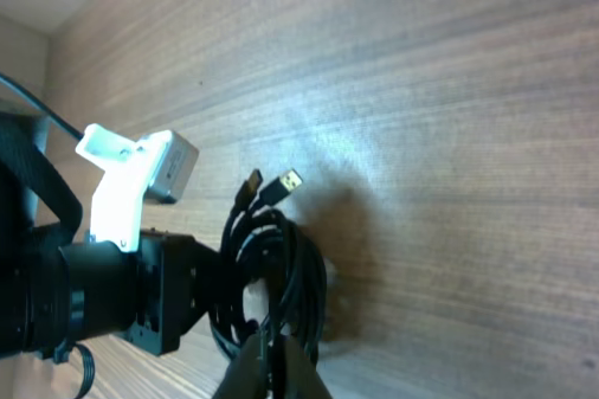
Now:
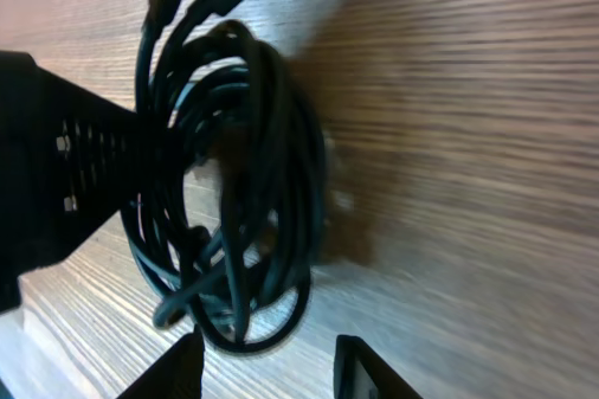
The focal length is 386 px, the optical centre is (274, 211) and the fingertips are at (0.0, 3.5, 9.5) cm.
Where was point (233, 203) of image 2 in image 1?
[275, 304]
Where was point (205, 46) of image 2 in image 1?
[259, 220]
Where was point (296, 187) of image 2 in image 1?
[312, 294]
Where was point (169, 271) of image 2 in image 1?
[233, 343]
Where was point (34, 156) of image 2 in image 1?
[189, 278]
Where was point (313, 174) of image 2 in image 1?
[319, 291]
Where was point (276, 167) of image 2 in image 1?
[301, 284]
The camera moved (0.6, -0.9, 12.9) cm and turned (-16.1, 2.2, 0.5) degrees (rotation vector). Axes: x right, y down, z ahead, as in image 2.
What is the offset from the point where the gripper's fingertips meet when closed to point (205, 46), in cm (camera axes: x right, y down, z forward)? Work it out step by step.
Match in image 1: (259, 220)
Lens distortion: small
Corrected for the turn = (259, 220) rotated by (16.1, -2.2, -0.5) degrees = (243, 109)
Shift in y = 109 - 46 = 63 px
Pixels from centre = 109 - 211 = -102 px
Depth = (focal length * move down - pixels from centre * move ahead) / shift = (386 * (-0.9) - (-102) * 12.9) / 63 = (-347.4 - (-1315.8)) / 63 = 968.4 / 63 = 15.4 cm
Right of the camera = (x - centre x) * depth / focal length = (205 - 274) * 15.4 / 386 = -2.8 cm
Down from the camera = (y - centre y) * depth / focal length = (46 - 211) * 15.4 / 386 = -6.6 cm
Offset = (right, down, depth) - fingertips = (-2.8, -6.6, 15.4) - (0.0, 3.5, 9.5) = (-2.8, -10.1, 5.9) cm
Between the fingers? no
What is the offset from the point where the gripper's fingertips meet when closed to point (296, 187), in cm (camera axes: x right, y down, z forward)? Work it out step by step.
Match in image 1: (312, 294)
Lens distortion: small
Corrected for the turn = (312, 294) rotated by (16.1, -2.2, -0.5) degrees = (297, 184)
Shift in y = 184 - 187 = -3 px, too small to triangulate
Estimated depth: about 13.1 cm
Right of the camera = (x - centre x) * depth / focal length = (296 - 274) * 13.1 / 386 = 0.7 cm
Down from the camera = (y - centre y) * depth / focal length = (187 - 211) * 13.1 / 386 = -0.8 cm
Offset = (right, down, depth) - fingertips = (0.7, -0.8, 13.1) - (0.0, 3.5, 9.5) = (0.7, -4.3, 3.6) cm
Between the fingers? no
